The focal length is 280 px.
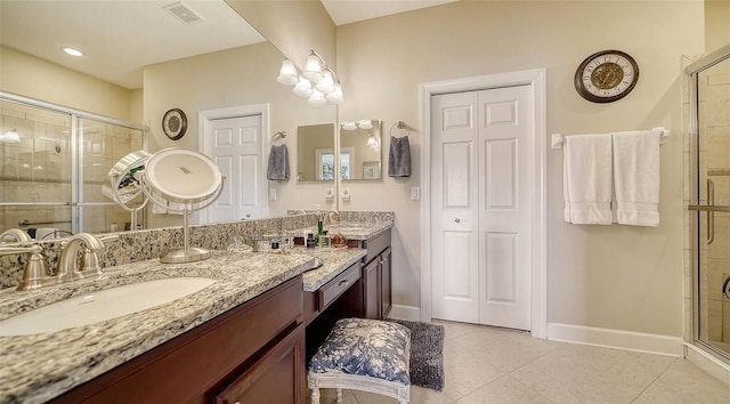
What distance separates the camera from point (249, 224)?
156 centimetres

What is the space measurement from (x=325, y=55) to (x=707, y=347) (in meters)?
3.51

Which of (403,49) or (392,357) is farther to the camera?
(403,49)

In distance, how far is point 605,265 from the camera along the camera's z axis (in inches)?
80.1

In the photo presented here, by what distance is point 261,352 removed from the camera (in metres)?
0.79

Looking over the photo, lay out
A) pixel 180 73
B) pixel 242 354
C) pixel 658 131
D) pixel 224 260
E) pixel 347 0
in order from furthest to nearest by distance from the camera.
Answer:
pixel 347 0 → pixel 658 131 → pixel 180 73 → pixel 224 260 → pixel 242 354

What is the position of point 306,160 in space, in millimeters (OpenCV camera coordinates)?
(-493, -350, 2311)

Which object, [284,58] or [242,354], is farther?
[284,58]

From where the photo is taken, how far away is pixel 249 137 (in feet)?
5.26

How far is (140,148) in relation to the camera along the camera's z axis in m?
1.04

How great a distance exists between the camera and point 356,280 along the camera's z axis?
62.1 inches

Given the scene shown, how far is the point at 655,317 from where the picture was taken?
6.37 ft

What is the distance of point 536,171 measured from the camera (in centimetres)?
216

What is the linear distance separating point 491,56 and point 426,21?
0.67m

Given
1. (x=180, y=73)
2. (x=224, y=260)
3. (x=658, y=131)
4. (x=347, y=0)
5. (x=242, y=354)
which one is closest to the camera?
(x=242, y=354)

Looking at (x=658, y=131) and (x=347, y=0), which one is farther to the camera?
(x=347, y=0)

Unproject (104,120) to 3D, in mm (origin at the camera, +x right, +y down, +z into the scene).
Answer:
(-883, -276, 932)

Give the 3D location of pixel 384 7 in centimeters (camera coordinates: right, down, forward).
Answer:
(18, -174, 246)

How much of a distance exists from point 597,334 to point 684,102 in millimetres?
1727

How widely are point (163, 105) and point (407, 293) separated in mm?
2213

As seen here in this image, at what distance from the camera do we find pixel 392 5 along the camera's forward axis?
7.99 feet

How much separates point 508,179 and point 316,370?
201cm

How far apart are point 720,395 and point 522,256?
3.85 ft
